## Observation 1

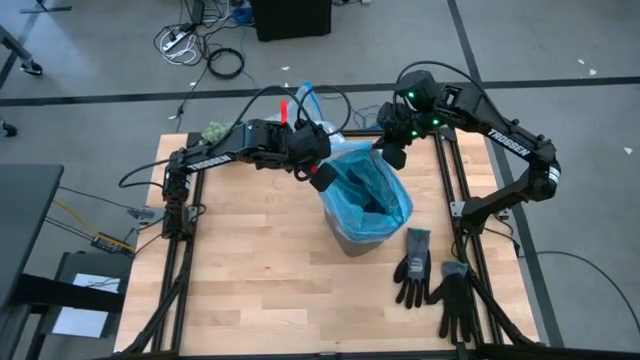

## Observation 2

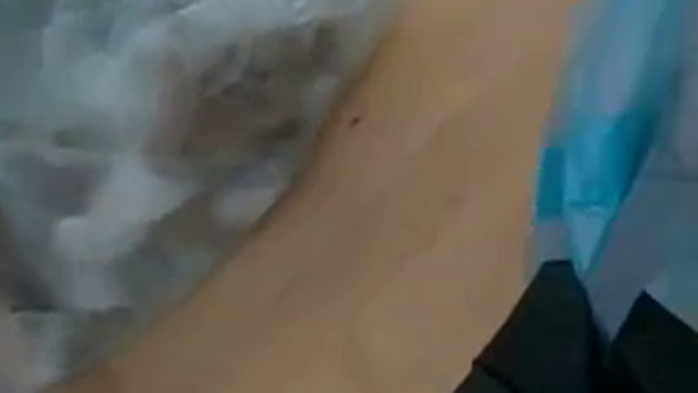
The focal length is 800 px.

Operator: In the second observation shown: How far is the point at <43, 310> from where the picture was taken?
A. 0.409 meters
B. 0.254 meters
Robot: A
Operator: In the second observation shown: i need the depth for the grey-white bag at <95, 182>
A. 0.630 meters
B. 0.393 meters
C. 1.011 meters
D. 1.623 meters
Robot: B
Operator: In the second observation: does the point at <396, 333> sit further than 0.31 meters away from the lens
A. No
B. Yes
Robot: B
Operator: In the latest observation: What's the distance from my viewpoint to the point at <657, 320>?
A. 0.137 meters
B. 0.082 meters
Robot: B
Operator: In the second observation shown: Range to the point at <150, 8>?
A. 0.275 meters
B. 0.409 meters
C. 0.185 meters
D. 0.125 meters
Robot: B
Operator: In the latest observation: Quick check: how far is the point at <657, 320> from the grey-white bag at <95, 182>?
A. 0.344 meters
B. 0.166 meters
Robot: A
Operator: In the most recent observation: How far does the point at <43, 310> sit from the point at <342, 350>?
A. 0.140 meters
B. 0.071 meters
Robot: A
